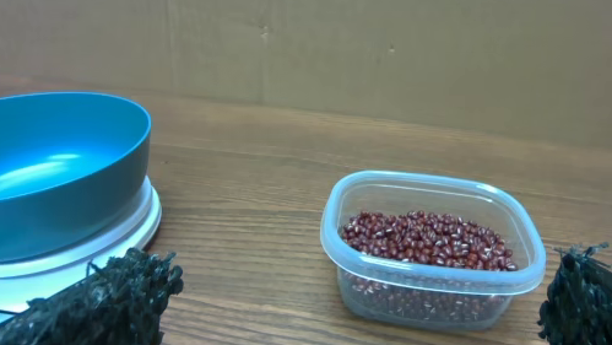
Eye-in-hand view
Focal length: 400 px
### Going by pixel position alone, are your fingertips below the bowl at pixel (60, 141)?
Yes

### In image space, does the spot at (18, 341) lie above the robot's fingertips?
No

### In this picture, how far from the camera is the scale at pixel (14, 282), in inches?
10.3 inches

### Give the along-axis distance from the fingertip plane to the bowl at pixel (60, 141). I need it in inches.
9.7 inches

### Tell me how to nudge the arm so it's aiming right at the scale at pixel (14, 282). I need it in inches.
Left by 9.2 inches, down by 5.2 inches

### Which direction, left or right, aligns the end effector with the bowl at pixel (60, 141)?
Left

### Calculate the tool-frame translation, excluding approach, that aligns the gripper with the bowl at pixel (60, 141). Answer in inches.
Left by 10.9 inches, down by 3.5 inches

